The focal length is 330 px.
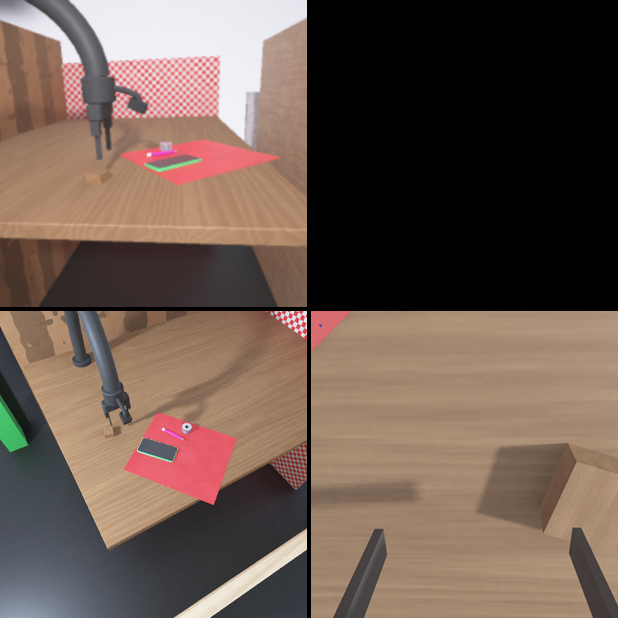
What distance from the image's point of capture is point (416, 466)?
17.1 cm

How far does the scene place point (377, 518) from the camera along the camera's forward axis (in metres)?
0.187

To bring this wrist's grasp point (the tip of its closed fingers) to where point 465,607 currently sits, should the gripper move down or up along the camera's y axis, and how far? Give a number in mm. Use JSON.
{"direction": "down", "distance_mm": 62}

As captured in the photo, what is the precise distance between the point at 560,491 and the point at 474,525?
5.5 centimetres

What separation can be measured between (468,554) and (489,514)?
0.103 feet

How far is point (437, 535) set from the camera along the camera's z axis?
18.9 cm

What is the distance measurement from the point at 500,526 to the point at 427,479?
4.8 cm

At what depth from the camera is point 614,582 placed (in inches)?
7.56

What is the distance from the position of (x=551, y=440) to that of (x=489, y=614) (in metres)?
0.124

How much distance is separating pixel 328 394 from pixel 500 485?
0.093 m

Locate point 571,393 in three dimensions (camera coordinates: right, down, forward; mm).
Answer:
(48, -32, 147)

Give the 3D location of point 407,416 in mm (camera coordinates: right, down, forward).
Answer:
(-27, -23, 159)

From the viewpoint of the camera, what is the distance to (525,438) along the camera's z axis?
158mm

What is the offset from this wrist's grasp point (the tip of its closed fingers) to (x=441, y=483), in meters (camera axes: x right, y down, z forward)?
(-0.017, -0.020, 0.046)

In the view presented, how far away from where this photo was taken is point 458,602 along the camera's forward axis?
210 mm

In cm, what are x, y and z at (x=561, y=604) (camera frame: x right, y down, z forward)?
(6.0, 8.7, 20.4)

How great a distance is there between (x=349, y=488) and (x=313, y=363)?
6.5 cm

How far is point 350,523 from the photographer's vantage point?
19.1cm

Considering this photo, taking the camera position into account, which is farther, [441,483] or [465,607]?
[465,607]

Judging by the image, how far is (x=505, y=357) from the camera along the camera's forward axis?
14.3 cm

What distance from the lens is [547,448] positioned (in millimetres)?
159
